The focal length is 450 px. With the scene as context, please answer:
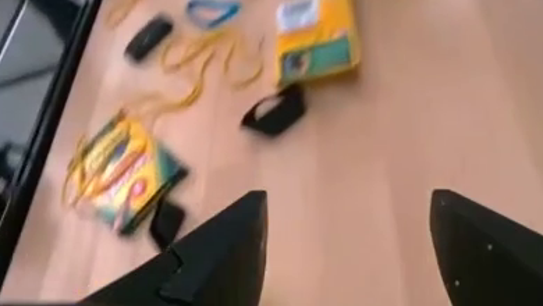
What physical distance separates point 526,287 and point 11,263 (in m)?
0.433

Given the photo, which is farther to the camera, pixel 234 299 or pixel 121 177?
pixel 121 177

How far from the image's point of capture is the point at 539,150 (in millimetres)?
267

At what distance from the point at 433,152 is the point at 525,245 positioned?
0.769 ft

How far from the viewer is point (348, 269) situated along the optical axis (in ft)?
0.923

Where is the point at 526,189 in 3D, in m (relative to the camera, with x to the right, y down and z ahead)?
(0.154, 0.022, 0.259)

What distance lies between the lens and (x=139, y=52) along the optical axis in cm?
48.5

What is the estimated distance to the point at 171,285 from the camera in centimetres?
6.4

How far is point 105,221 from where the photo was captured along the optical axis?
0.388m

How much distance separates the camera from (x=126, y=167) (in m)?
0.395

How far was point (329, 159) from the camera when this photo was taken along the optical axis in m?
0.328

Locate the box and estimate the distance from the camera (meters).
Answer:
(318,36), 0.385 meters

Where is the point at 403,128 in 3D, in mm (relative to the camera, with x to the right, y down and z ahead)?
(94, -18, 316)

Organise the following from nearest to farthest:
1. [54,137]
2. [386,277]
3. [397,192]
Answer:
[386,277], [397,192], [54,137]

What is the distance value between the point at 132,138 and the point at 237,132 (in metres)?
0.099

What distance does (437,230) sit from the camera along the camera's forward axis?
101 mm

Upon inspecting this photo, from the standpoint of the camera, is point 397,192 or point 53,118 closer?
point 397,192

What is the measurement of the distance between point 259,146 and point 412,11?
171 millimetres
